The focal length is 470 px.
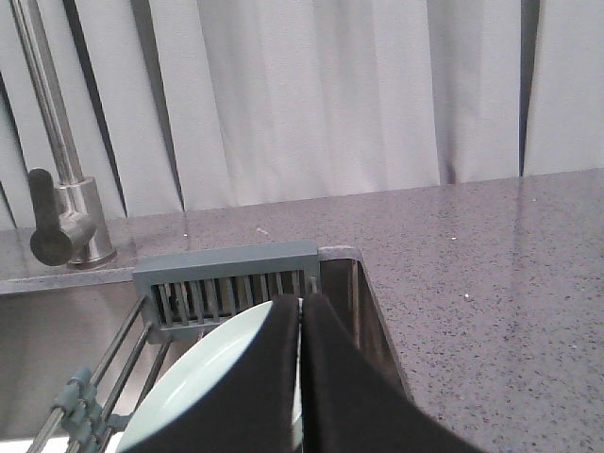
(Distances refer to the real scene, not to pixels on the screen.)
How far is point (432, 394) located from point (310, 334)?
0.21 m

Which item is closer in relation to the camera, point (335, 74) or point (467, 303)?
point (467, 303)

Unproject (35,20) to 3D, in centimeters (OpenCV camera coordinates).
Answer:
(-25.0, -17.9, 44.0)

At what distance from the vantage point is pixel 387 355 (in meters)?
0.33

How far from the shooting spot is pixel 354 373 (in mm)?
81

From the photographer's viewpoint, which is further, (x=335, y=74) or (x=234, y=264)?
(x=335, y=74)

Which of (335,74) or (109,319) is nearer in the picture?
(109,319)

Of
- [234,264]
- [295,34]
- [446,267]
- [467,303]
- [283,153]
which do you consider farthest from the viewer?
[283,153]

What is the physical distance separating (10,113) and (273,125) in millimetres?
351

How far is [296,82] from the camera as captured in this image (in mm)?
588

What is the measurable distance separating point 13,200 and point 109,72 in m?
0.25

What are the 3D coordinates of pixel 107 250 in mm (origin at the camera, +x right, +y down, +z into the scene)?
(-225, 45, 542)

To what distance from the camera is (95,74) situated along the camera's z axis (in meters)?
0.59

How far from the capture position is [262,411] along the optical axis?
0.223ft

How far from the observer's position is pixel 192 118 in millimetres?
596

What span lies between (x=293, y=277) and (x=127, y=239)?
0.805 ft

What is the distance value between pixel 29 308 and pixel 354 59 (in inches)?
18.62

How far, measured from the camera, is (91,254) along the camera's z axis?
0.52 metres

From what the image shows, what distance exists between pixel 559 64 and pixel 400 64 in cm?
19.8

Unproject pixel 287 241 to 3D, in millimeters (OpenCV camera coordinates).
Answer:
(-18, 34, 538)

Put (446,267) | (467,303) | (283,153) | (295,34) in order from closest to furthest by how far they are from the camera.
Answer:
(467,303)
(446,267)
(295,34)
(283,153)

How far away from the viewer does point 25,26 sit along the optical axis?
0.44 m

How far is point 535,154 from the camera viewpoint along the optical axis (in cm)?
62.9
